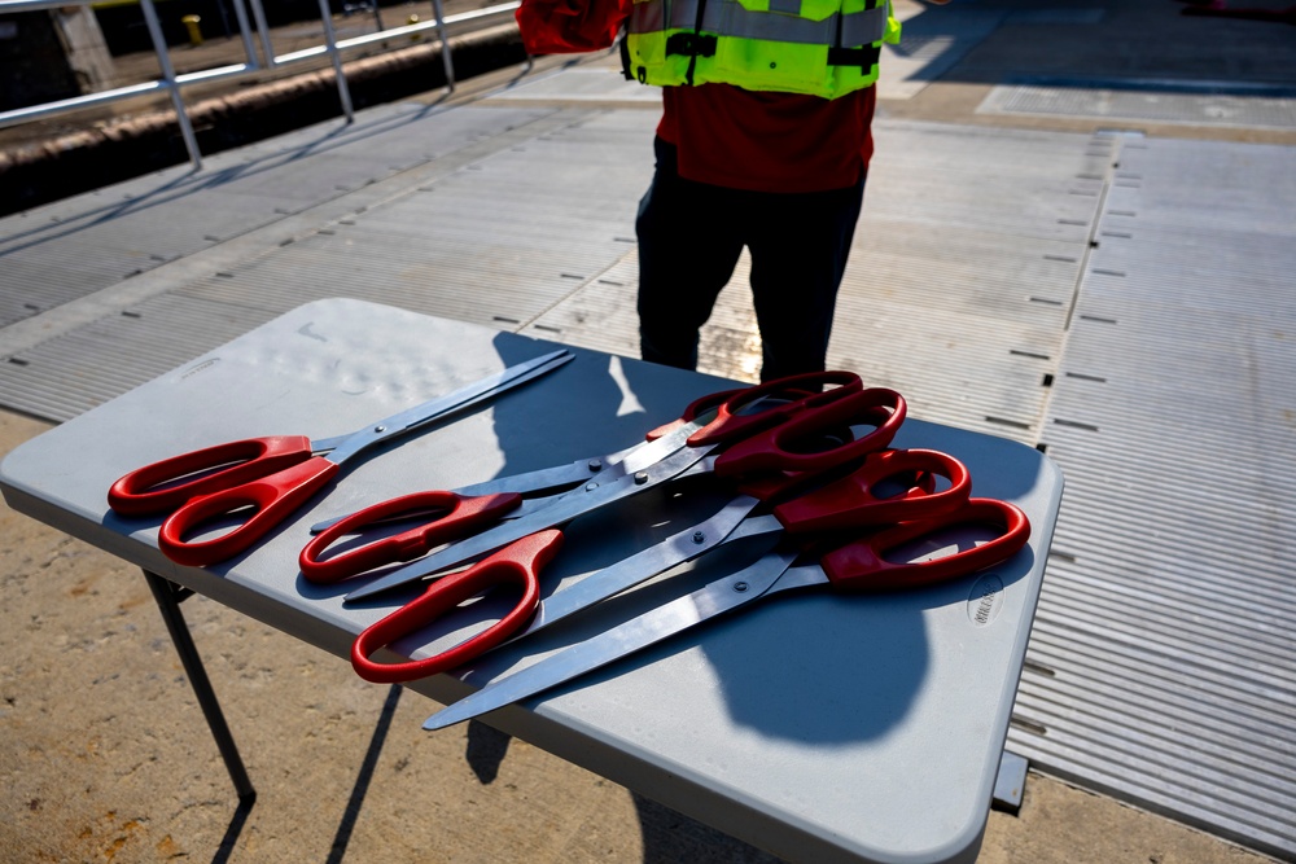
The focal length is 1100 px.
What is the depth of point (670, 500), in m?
1.270
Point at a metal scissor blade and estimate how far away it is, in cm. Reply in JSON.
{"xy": [622, 639], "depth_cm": 106.4}
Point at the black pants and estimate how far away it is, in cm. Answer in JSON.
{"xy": [710, 258], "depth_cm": 195.2}
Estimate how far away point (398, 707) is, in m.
1.930
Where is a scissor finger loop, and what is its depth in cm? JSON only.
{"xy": [403, 543], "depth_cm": 116.0}
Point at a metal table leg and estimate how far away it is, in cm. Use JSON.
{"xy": [201, 682], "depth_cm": 164.7}
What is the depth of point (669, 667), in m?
1.058
